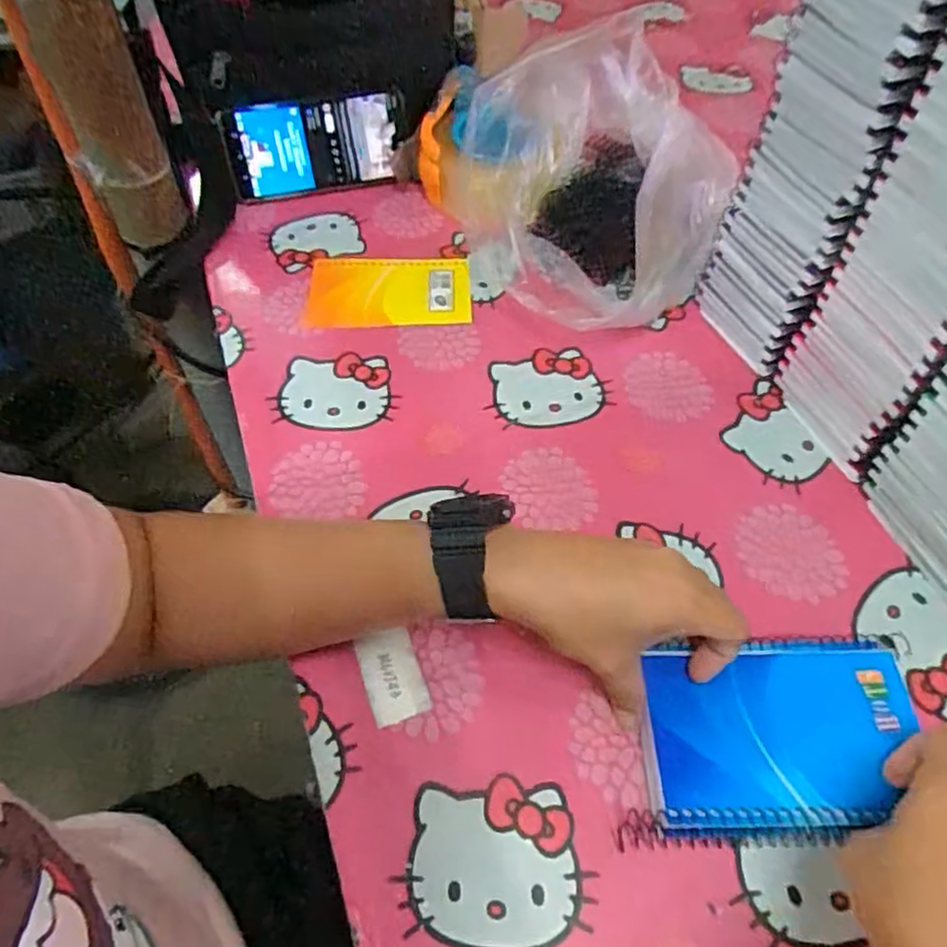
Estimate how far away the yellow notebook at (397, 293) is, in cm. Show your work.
Opposite edges: (307, 292), (470, 292)
Real size ≈ 13.2 cm
Size in pixels = 470 - 307 = 163 px
Focal length ≈ 690 px
Depth = focal length · real size / size in pixels = 690 · 13.2 / 163 = 55.9 cm
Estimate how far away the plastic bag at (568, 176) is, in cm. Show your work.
Opposite edges: (507, 66), (655, 320)
Real size ≈ 24.1 cm
Size in pixels = √((655 - 507)² + (320 - 66)²) = 294 px
Depth = focal length · real size / size in pixels = 690 · 24.1 / 294 = 56.6 cm
